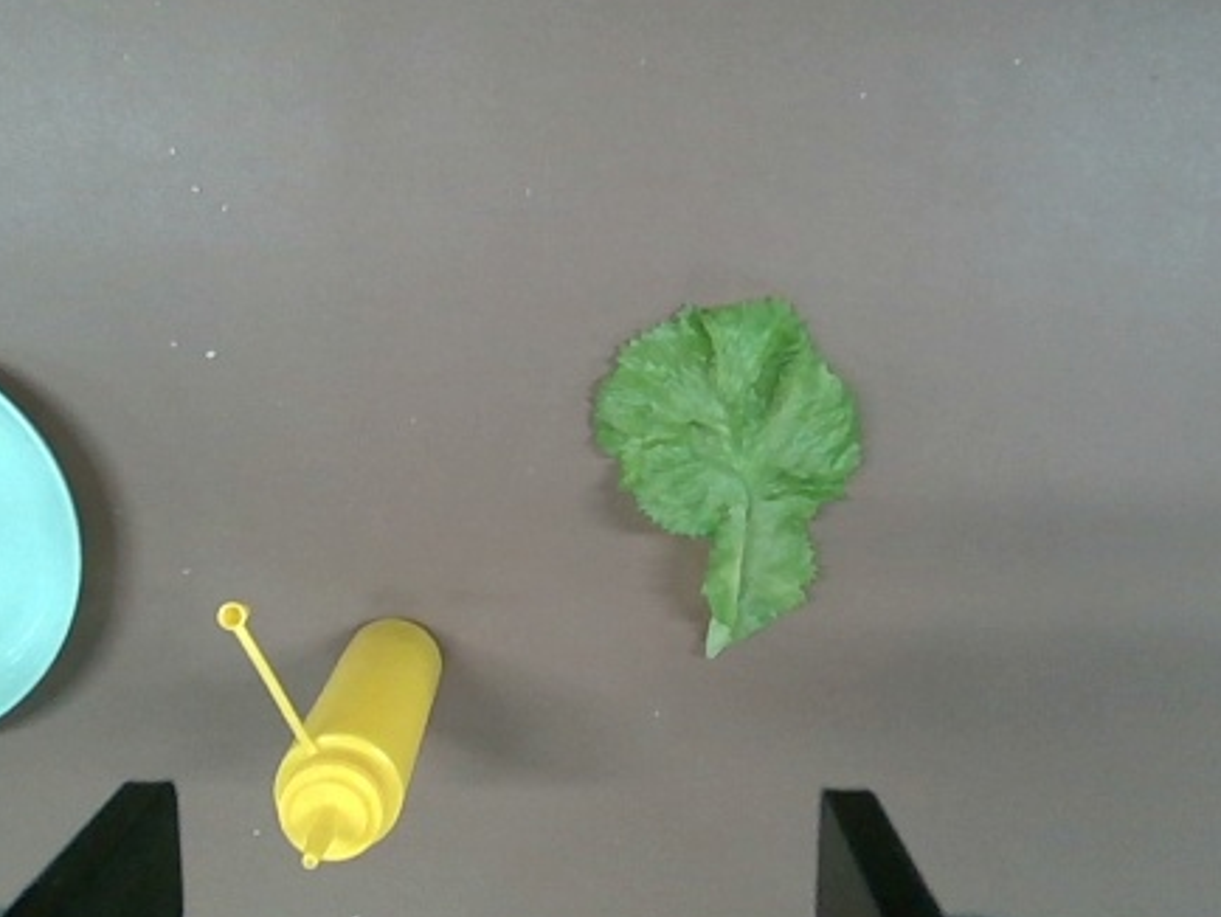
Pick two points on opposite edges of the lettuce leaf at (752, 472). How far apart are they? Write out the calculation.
Physical span ≈ 14.2 cm
Edges: (672, 318), (809, 580)
Span in pixels = √((809 - 672)² + (580 - 318)²) = 296 px
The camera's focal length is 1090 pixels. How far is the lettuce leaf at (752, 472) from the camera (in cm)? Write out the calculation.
Depth = focal length × physical span / span in pixels = 1090 × 14.2 / 296 = 52.3 cm
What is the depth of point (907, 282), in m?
0.513
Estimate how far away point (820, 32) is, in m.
0.497
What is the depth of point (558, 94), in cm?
50.0
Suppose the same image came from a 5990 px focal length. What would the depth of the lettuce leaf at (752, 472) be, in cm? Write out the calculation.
Depth = focal length × physical span / span in pixels = 5990 × 14.2 / 296 = 287.4 cm
